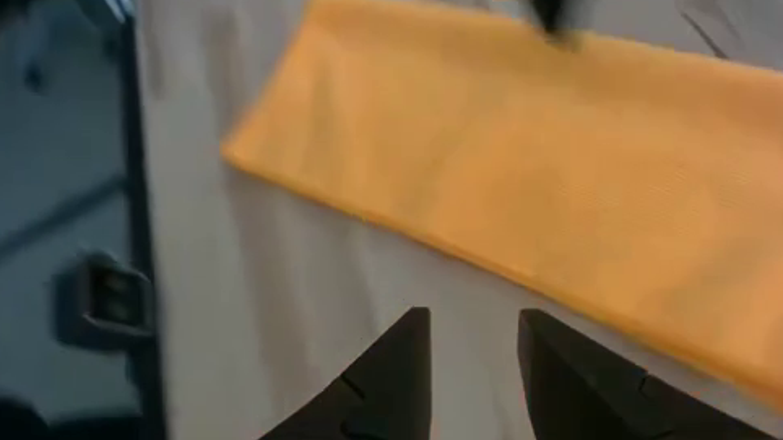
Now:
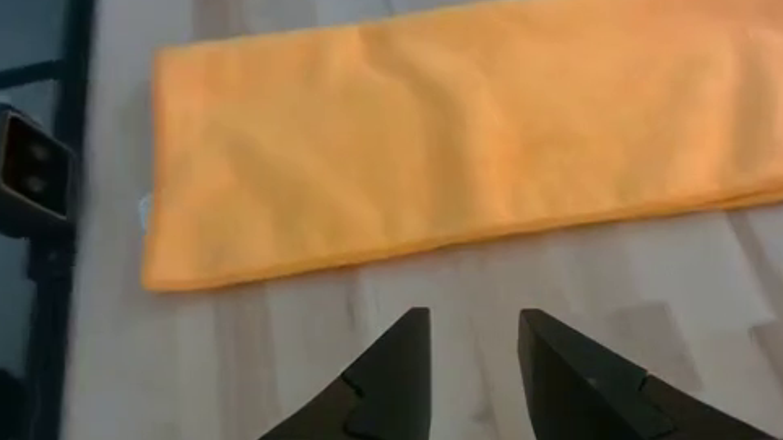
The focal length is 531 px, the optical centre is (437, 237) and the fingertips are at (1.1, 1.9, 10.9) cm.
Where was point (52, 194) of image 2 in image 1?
[134, 318]
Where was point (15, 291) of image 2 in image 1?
[124, 395]
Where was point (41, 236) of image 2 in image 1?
[133, 349]
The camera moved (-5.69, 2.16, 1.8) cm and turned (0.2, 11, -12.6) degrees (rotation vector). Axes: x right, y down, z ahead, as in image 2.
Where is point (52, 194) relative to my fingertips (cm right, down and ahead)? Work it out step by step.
Same point in image 1: (134, 318)
Lens distortion: small
Without the rotation = (134, 318) rotated by (-0.2, -11, 12.6) degrees = (-32, 242)
Shift in x = -32 - 52 = -84 px
Pixels from centre = -32 - 437 = -469 px
Depth = (focal length * move right - pixels from centre * move ahead) / shift = (531 * (-5.69) - (-469) * 1.8) / (-84) = (-3021.39 - (-844.2)) / (-84) = -2177.19 / (-84) = 25.9 cm
Right of the camera ≈ -19.0 cm
Down from the camera ≈ -2.2 cm
Offset = (right, down, depth) - fingertips = (-19.0, -2.2, 25.9) - (1.1, 1.9, 10.9) = (-20.1, -4.1, 15.0) cm
Between the fingers? no
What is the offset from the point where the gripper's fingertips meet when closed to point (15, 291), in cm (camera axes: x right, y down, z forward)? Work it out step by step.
Same point in image 1: (124, 395)
Lens distortion: small
Without the rotation = (124, 395) rotated by (-0.2, -11, 12.6) degrees = (-67, 326)
Shift in x = -67 - 15 = -82 px
Pixels from centre = -67 - 437 = -504 px
Depth = (focal length * move right - pixels from centre * move ahead) / shift = (531 * (-5.69) - (-504) * 1.8) / (-82) = (-3021.39 - (-907.2)) / (-82) = -2114.19 / (-82) = 25.8 cm
Right of the camera ≈ -20.8 cm
Down from the camera ≈ 2.7 cm
Offset = (right, down, depth) - fingertips = (-20.8, 2.7, 25.8) - (1.1, 1.9, 10.9) = (-21.9, 0.8, 14.9) cm
Between the fingers? no
